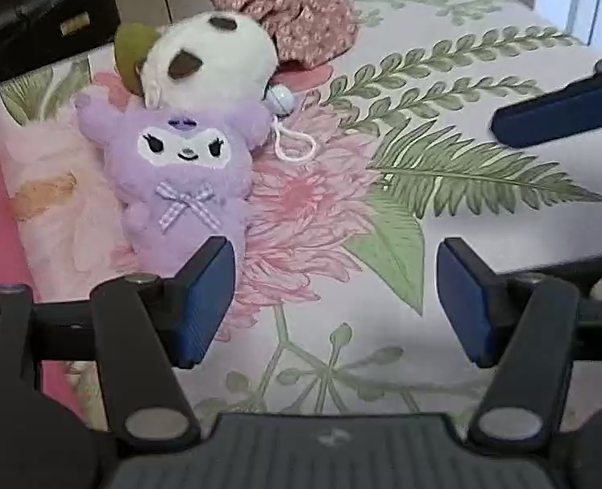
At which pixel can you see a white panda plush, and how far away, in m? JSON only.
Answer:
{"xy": [214, 56], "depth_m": 0.318}

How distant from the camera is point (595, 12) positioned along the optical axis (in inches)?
32.45

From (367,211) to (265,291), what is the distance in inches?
2.79

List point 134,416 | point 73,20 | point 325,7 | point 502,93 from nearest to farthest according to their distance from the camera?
point 134,416, point 502,93, point 325,7, point 73,20

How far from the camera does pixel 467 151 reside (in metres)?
0.339

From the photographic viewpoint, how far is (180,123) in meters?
0.306

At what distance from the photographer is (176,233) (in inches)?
10.85

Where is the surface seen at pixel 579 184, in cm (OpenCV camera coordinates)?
(15.8, -2.9, 31.6)

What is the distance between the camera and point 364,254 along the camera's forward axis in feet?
0.997

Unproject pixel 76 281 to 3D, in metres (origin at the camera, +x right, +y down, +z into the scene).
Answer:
(-0.118, 0.023, 0.303)

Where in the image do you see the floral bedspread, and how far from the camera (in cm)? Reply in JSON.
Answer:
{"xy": [452, 129], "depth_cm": 35.1}

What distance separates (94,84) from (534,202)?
30.5cm

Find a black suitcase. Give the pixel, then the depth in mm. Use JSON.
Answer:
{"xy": [33, 8], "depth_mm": 768}

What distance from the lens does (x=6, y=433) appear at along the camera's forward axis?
0.062m

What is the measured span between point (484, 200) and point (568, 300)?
22.7cm

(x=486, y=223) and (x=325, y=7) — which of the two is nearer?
(x=486, y=223)

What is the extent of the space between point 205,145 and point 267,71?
0.244ft

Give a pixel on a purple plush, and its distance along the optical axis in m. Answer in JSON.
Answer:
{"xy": [178, 177], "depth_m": 0.287}

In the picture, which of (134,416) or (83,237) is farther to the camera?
(83,237)

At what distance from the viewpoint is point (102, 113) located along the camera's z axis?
30.1cm

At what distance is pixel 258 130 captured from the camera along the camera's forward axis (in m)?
0.325

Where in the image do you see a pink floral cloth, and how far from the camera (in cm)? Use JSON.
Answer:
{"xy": [283, 8], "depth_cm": 37.6}
